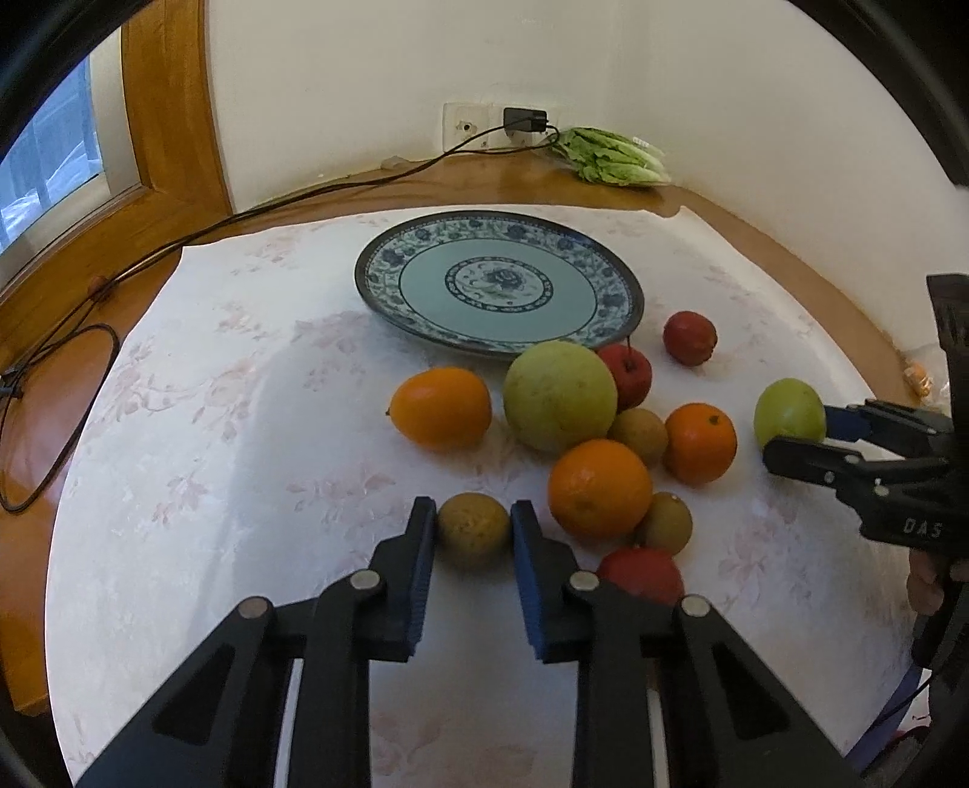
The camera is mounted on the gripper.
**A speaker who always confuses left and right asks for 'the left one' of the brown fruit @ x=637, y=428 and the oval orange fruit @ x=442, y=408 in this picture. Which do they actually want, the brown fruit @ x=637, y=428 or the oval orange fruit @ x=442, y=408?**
the brown fruit

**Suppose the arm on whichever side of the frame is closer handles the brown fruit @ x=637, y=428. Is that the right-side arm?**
yes

